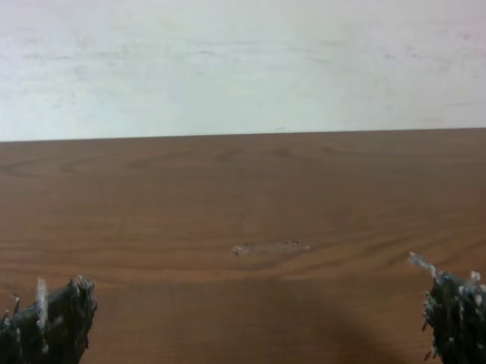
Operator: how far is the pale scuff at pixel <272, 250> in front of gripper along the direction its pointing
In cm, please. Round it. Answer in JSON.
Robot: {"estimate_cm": 23}
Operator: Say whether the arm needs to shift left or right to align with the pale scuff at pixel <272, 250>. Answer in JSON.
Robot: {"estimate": "right"}
